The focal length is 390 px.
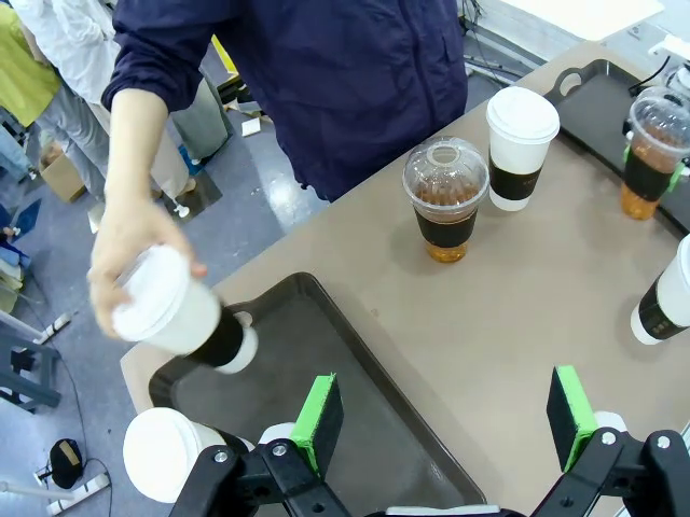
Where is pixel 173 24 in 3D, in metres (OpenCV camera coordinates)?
(-0.209, -0.292, 0.381)

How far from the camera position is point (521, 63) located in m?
1.975

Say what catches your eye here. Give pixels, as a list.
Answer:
- held paper cup [182, 318]

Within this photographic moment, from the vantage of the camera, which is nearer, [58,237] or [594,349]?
[594,349]

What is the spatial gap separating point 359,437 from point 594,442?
0.390 meters

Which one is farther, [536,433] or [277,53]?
[277,53]

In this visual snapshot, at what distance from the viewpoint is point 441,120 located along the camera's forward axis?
0.637 metres

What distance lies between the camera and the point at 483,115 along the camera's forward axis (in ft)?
2.051

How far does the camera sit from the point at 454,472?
372mm

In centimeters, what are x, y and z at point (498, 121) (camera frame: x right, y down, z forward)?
(17.2, -16.0, 39.5)

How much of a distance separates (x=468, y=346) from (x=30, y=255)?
291.4cm

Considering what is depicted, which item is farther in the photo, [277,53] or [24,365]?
[24,365]

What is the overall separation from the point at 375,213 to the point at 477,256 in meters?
0.162

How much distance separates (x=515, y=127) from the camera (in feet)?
1.267

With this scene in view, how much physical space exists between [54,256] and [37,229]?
1.615 feet

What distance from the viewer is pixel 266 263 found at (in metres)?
0.572

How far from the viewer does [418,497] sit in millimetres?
381

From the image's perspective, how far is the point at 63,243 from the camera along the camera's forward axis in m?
2.076
